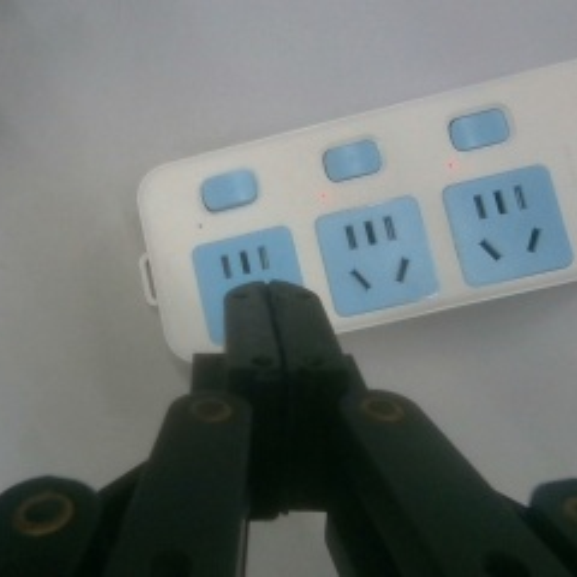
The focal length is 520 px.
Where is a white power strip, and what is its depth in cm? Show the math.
Position in the image: (470, 195)
Opposite edges: (374, 112), (425, 313)
Size in the image = √((425 − 374)² + (313 − 112)²) = 207 px
Physical size ≈ 6.8 cm
Distance = focal length × physical size / size in the image = 520 × 6.8 / 207 = 17.1 cm
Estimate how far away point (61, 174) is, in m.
0.215
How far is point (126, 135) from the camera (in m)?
0.213
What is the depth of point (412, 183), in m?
0.170
